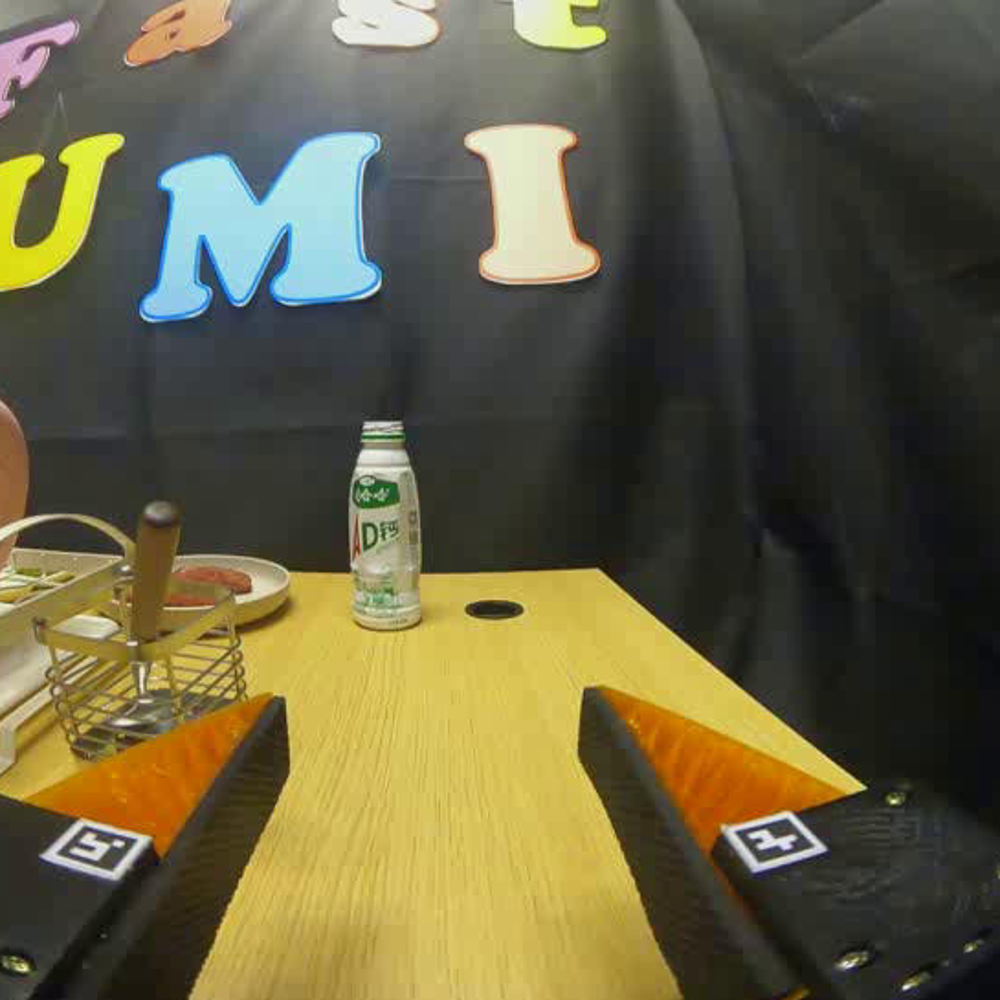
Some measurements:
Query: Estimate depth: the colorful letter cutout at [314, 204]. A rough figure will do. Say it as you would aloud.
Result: Seventy-four centimetres
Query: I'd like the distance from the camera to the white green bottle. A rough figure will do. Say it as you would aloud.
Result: Forty-nine centimetres
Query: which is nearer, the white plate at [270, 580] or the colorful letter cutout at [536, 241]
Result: The white plate
